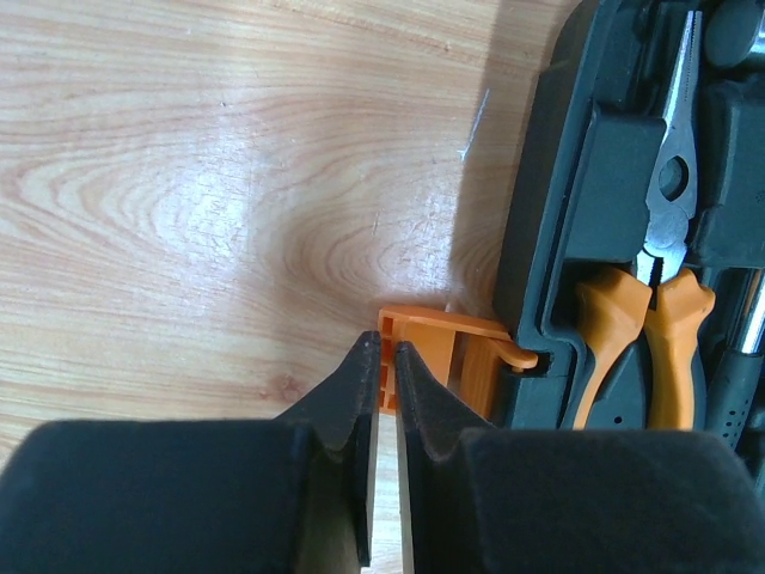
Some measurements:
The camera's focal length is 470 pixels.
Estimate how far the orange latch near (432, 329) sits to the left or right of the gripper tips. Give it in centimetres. right: 1.4
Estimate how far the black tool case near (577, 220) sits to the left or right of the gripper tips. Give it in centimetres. right: 5.1
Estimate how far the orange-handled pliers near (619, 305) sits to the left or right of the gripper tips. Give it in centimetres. right: 6.9
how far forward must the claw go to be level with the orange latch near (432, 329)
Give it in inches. 0.2
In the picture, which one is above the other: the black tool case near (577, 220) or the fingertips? the black tool case near (577, 220)
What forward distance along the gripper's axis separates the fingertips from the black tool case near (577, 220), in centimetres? 1.3
